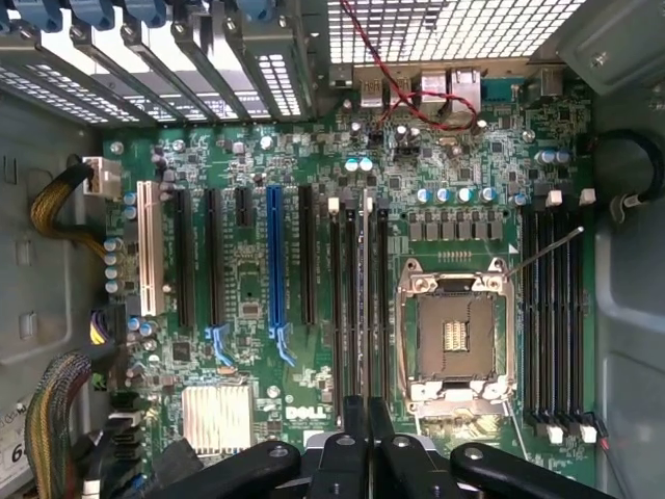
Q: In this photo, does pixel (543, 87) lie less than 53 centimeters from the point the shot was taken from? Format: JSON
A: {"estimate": true}
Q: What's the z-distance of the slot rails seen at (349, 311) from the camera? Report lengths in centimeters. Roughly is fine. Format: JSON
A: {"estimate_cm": 27}
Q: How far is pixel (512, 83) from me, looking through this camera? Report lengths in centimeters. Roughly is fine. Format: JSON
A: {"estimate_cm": 25}
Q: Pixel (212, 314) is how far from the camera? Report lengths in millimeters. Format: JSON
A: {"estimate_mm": 265}
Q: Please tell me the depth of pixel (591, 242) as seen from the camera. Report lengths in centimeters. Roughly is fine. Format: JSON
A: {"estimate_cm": 26}
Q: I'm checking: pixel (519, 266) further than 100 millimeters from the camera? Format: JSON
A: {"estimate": true}
